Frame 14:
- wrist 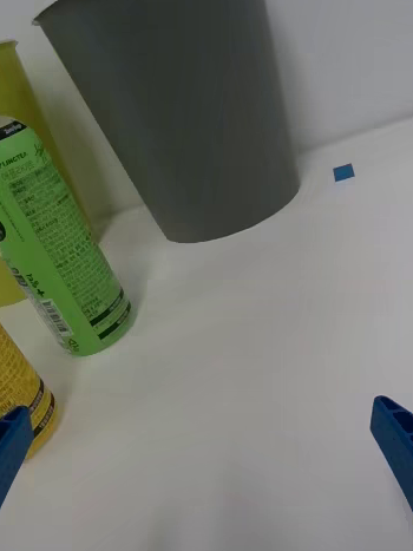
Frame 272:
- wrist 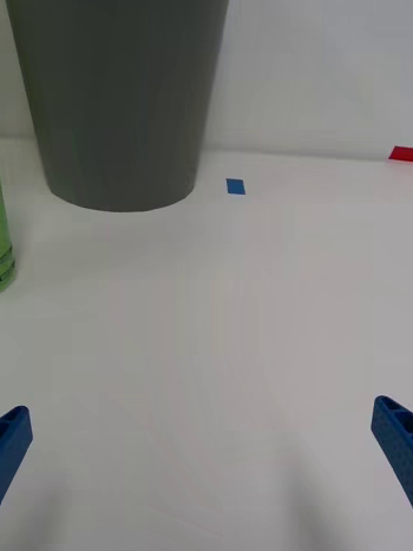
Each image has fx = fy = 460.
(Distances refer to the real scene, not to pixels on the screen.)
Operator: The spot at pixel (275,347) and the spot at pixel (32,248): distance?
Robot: 21.1 centimetres.
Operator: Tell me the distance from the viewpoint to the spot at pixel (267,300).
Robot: 34.8 centimetres.
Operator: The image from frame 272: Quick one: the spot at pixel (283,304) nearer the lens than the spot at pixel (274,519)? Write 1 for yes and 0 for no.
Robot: 0
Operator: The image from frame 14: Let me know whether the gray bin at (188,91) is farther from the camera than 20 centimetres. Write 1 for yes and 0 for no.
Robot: 1
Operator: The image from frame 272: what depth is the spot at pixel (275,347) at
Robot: 30.9 centimetres.
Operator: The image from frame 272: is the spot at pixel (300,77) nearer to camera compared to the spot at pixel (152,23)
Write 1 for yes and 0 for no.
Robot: 0
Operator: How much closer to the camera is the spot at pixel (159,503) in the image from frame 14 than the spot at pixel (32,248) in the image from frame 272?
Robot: 16.0 centimetres.
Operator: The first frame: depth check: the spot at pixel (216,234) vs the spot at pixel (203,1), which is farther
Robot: The spot at pixel (216,234).
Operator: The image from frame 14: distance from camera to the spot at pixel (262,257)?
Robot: 37.9 centimetres.
